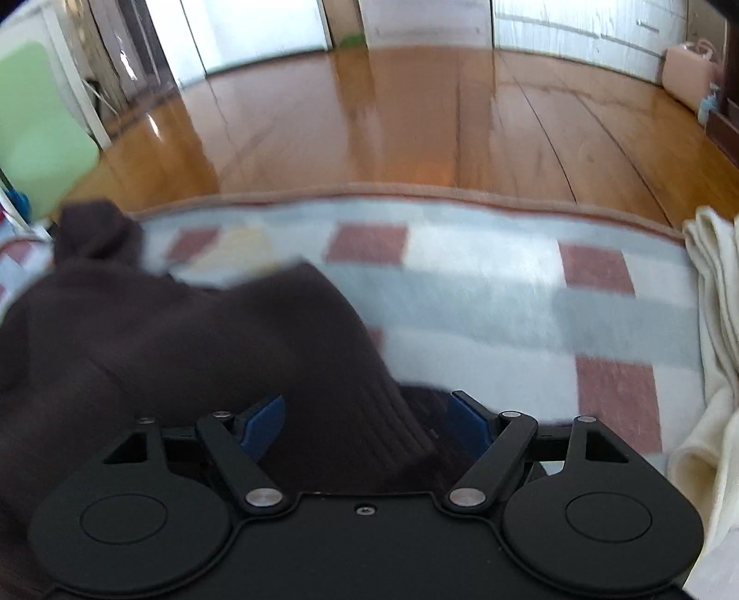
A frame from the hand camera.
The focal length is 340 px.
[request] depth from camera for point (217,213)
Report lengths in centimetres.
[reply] roughly 37.4 cm
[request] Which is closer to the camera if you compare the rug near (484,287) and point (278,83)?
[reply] the rug near (484,287)
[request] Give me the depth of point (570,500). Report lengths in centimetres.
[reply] roughly 5.0 cm
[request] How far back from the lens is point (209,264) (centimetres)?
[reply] roughly 31.1 cm
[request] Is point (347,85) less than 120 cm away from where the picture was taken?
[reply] yes
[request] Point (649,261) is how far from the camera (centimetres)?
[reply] roughly 23.2 cm
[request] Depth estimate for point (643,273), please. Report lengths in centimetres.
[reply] roughly 22.6 cm
